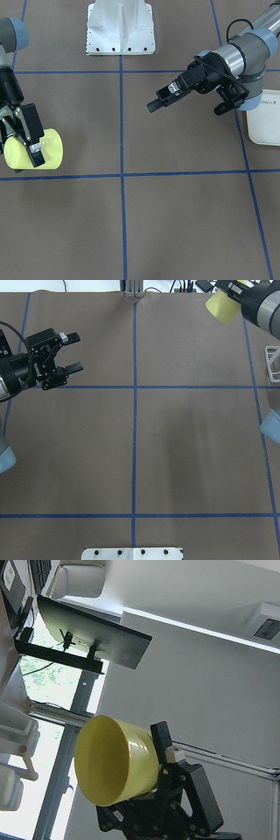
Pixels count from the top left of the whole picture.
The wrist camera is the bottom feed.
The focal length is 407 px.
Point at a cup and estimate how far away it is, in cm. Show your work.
Position in the image: (116, 760)
Edge pixels: (101, 715), (127, 799)
Apparent size = √((127 - 101)² + (799 - 715)²) = 88 px
Physical size ≈ 9.0 cm
Depth = focal length × physical size / apparent size = 407 × 9.0 / 88 = 41.6 cm
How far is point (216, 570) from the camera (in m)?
2.445
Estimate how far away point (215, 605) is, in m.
2.740
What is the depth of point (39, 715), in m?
1.448
